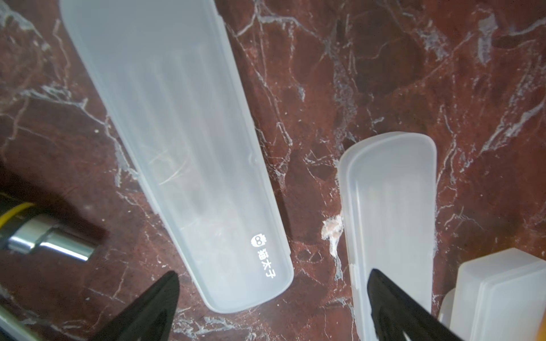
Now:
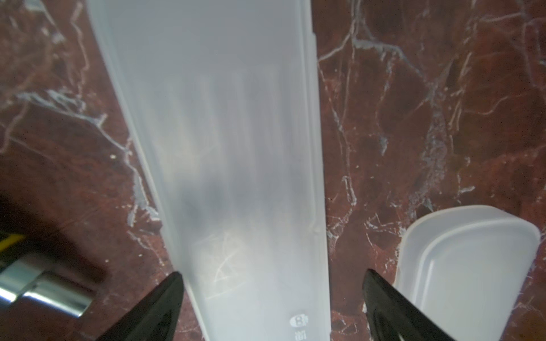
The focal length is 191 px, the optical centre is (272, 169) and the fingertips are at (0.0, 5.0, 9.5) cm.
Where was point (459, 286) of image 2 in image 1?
[384, 199]
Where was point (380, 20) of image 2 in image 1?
[275, 1]
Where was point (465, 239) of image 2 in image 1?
[375, 154]
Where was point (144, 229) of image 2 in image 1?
[129, 188]
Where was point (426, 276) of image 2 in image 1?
[355, 194]
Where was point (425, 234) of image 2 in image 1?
[347, 159]
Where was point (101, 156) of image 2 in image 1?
[87, 132]
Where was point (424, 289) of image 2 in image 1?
[358, 206]
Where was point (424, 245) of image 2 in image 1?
[347, 167]
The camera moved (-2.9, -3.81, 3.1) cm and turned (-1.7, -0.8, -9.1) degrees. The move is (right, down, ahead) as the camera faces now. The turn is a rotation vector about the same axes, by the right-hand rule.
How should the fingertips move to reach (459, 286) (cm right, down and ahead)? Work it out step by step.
In image 1: (384, 199)
Lens distortion: small
With the camera's turn undone = (384, 199) rotated by (1.7, 0.8, 9.1) degrees = (381, 211)
Shift in x = 381 − 459 = -78 px
Pixels from centre = 381 − 272 = 109 px
Depth = (focal length × move right − pixels from centre × move ahead) ÷ shift = (191 × (-2.9) − 109 × 3.1) ÷ (-78) = (-553.9 − 337.9) ÷ (-78) = -891.8 ÷ (-78) = 11.4 cm
Right of the camera ≈ 11.2 cm
Down from the camera ≈ 6.6 cm
From the fingertips = (right, down, depth) − fingertips = (11.2, 6.6, 11.4) − (0.0, 5.0, 9.5) = (11.2, 1.6, 1.9) cm
If I closed now, would that point be between the fingertips? no
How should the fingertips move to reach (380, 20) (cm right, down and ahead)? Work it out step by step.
In image 1: (275, 1)
Lens distortion: small
With the camera's turn undone = (275, 1) rotated by (1.7, 0.8, 9.1) degrees = (306, -7)
Shift in x = 306 − 380 = -74 px
Pixels from centre = 306 − 272 = 34 px
Depth = (focal length × move right − pixels from centre × move ahead) ÷ shift = (191 × (-2.9) − 34 × 3.1) ÷ (-74) = (-553.9 − 105.4) ÷ (-74) = -659.3 ÷ (-74) = 8.9 cm
Right of the camera ≈ 5.1 cm
Down from the camera ≈ -6.5 cm
From the fingertips = (right, down, depth) − fingertips = (5.1, -6.5, 8.9) − (0.0, 5.0, 9.5) = (5.1, -11.5, -0.6) cm
If I closed now, would that point be between the fingertips? no
